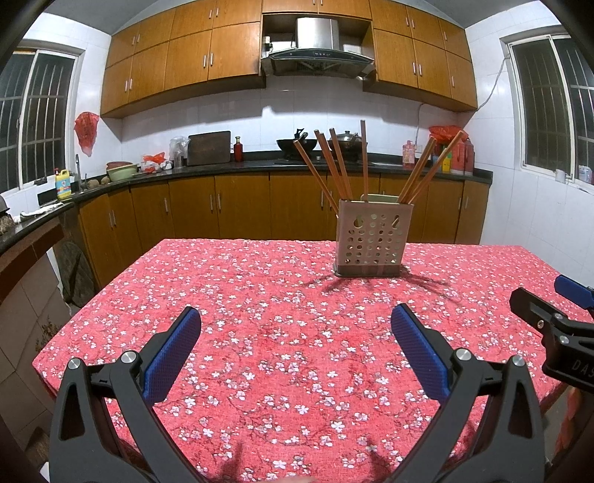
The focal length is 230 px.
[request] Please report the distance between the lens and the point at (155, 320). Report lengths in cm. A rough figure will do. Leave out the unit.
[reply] 28
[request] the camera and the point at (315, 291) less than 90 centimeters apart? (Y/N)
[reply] Y.
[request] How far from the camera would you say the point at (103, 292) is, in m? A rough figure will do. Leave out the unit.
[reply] 0.32
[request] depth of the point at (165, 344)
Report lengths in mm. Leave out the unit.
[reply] 73
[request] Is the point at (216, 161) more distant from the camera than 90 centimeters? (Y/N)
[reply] Y.
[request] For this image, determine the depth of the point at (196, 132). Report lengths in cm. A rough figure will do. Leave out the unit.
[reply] 183
